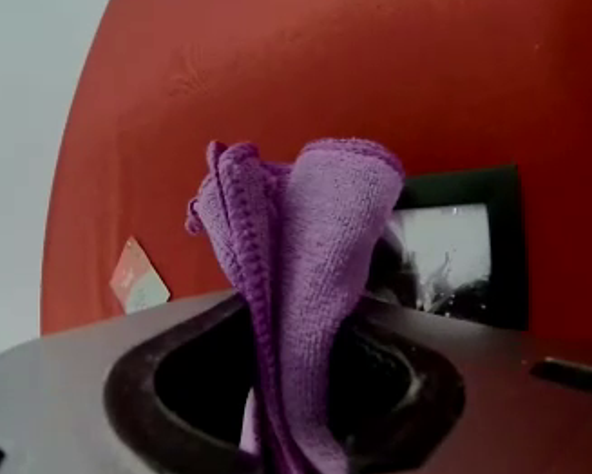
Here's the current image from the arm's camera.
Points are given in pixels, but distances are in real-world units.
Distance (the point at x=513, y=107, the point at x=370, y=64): 84 mm
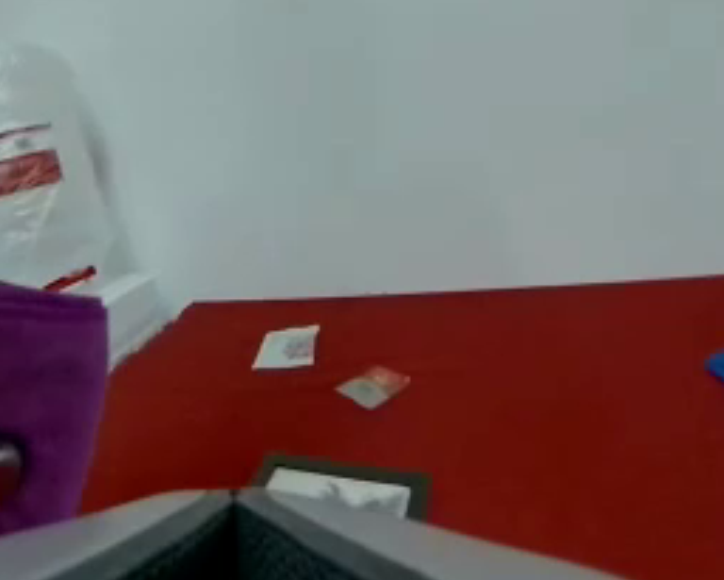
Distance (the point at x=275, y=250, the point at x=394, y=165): 258 mm
